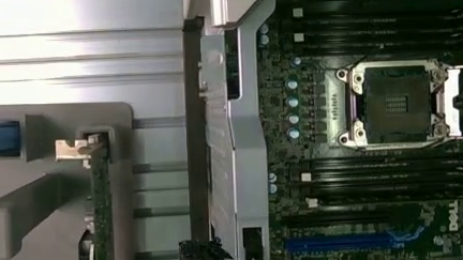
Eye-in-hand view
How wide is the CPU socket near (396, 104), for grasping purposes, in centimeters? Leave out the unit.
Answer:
8.2
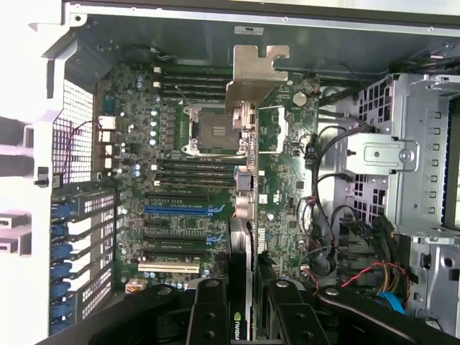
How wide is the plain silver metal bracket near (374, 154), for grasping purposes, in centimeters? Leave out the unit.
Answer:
4.8
